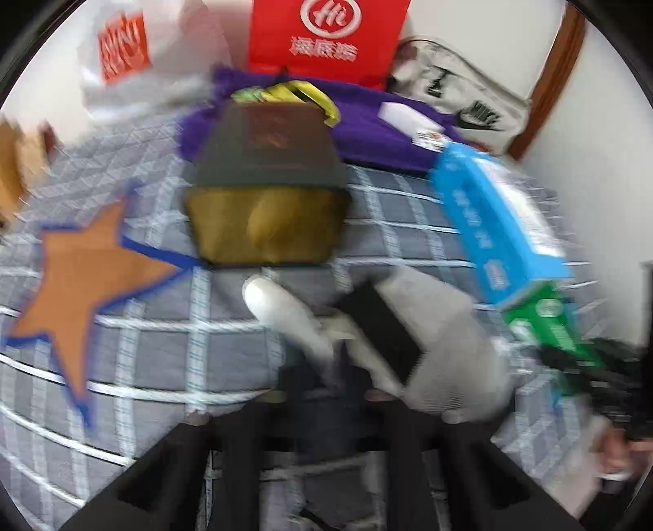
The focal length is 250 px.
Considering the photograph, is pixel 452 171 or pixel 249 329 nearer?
pixel 249 329

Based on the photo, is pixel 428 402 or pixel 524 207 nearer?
pixel 428 402

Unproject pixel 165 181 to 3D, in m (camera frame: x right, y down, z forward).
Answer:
(-0.131, -0.086, 0.167)

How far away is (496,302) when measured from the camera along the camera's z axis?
0.534 ft

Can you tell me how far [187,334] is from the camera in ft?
0.383

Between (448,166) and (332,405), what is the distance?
22.4 cm

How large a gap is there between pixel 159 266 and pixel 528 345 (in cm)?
28.4

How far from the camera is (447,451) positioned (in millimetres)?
50

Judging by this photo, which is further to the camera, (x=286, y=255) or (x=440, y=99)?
(x=440, y=99)

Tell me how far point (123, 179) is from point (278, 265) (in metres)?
0.181

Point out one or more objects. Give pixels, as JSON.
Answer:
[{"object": "glove", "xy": [441, 339]}, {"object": "orange star", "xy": [85, 278]}]

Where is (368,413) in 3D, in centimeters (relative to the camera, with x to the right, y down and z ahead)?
(1.5, 4.2, 7.3)

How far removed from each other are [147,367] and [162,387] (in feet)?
0.046

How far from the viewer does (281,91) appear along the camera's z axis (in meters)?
0.215

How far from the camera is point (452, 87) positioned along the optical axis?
295 mm

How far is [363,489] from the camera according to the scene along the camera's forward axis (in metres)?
0.094

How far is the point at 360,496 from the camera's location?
91 mm

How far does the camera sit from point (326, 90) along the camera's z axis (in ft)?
0.986
